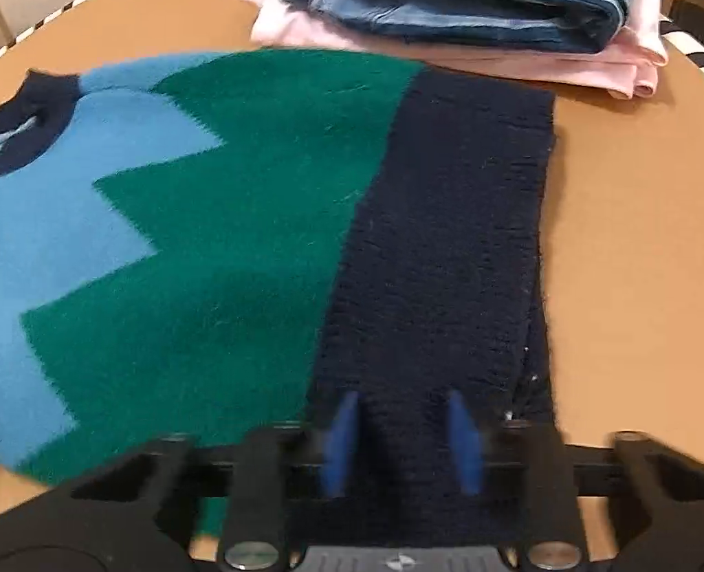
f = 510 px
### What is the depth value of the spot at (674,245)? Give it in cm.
Approx. 21.2 centimetres

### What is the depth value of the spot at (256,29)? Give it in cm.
Approx. 32.9 centimetres

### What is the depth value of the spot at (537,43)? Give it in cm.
Approx. 24.8 centimetres

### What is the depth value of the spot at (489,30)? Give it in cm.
Approx. 25.1 centimetres

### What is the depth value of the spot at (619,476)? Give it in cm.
Approx. 7.5 centimetres

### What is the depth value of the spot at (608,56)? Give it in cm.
Approx. 24.6 centimetres

